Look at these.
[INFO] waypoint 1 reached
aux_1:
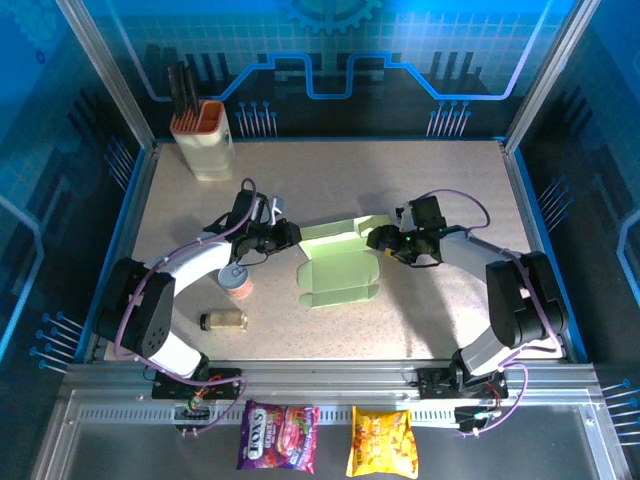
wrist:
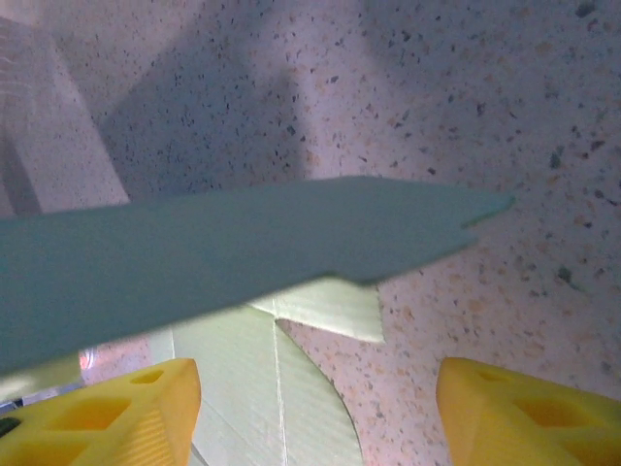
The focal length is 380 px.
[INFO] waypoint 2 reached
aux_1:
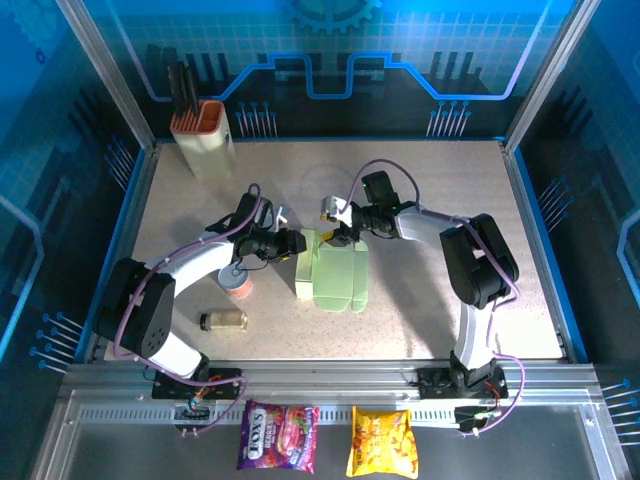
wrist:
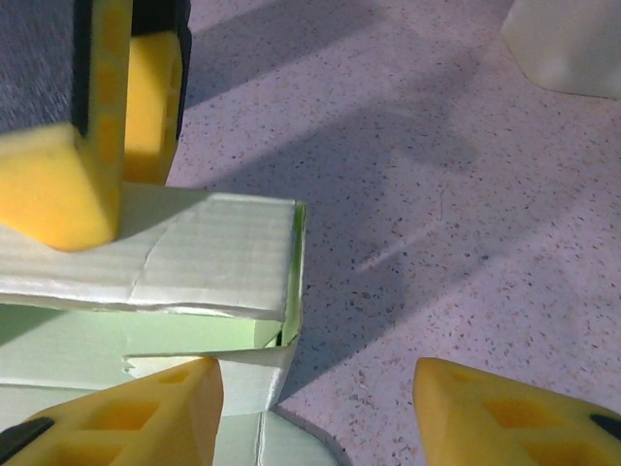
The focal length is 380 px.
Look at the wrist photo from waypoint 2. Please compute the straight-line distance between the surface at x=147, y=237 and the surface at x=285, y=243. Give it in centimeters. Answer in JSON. {"answer_cm": 4}
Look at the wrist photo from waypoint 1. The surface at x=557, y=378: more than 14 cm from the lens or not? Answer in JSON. {"answer": false}
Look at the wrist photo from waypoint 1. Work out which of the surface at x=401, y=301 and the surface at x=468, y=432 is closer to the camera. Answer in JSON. {"answer": "surface at x=468, y=432"}
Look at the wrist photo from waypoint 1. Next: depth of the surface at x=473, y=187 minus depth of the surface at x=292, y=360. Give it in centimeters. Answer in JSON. {"answer_cm": -6}
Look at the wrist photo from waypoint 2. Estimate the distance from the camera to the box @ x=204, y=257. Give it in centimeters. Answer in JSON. {"answer_cm": 10}
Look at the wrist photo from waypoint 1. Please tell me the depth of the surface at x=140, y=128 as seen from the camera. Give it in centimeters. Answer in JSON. {"answer_cm": 24}
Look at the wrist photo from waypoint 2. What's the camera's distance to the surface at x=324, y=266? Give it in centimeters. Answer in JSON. {"answer_cm": 22}
